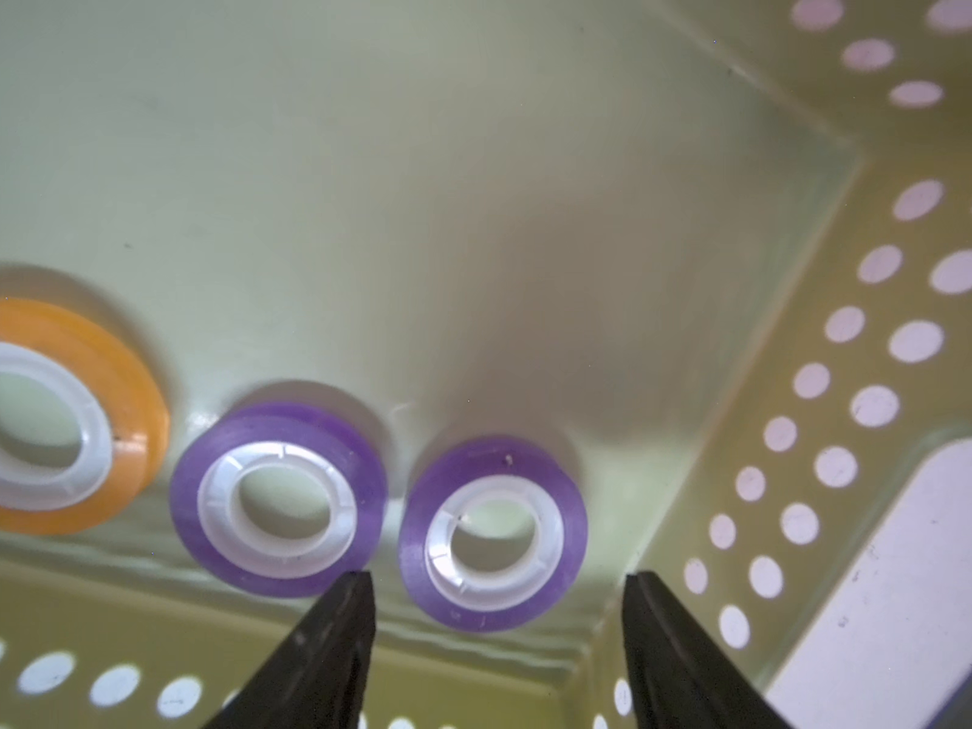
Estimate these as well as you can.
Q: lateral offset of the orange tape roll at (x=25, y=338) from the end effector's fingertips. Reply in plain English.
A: Probably 112 mm left.
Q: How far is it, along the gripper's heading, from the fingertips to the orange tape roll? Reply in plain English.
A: Around 23 mm forward.
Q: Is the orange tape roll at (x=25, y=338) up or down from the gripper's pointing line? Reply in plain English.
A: The gripper should go up.
